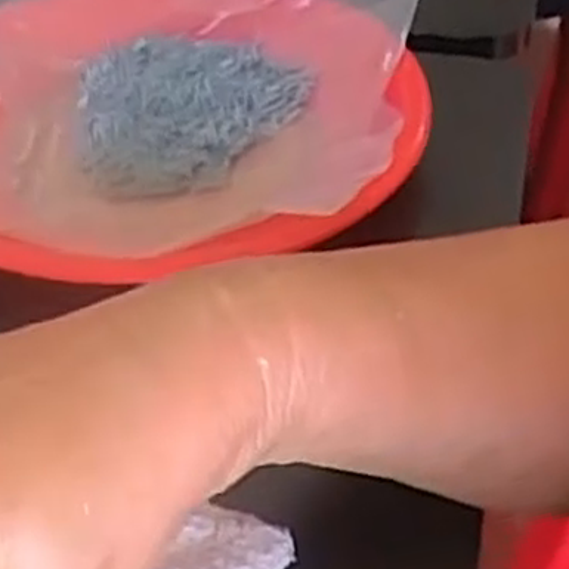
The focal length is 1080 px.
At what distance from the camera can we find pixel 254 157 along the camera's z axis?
0.459 metres

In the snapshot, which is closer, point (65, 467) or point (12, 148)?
point (65, 467)

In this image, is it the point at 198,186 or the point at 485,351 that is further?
the point at 198,186

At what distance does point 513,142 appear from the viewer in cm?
59.0

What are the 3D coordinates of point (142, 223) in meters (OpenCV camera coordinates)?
(-0.056, -0.024, 0.425)

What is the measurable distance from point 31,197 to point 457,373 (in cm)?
21.8

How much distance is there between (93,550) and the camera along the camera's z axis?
210 millimetres

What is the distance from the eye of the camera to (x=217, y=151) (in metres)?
0.457

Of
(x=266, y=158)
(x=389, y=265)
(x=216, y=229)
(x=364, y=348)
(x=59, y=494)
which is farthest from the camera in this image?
(x=266, y=158)

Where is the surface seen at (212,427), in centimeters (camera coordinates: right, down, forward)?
(-1.5, 3.0, 22.8)

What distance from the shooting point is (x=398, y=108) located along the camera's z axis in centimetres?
45.4

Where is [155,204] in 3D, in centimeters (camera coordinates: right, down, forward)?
(-5.2, -3.2, 43.6)

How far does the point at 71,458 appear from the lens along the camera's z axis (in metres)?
0.208

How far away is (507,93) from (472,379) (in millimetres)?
324

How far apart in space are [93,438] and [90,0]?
1.225 ft

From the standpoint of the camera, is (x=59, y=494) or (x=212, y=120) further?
(x=212, y=120)

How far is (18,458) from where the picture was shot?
0.203 m

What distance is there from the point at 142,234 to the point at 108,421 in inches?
8.27

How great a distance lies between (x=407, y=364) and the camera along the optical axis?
26.5 cm

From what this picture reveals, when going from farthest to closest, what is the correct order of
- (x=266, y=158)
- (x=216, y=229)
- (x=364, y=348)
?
(x=266, y=158) > (x=216, y=229) > (x=364, y=348)

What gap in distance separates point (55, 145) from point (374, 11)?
168 millimetres

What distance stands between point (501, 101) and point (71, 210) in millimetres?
251

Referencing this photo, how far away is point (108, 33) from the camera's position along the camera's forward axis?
1.715 feet
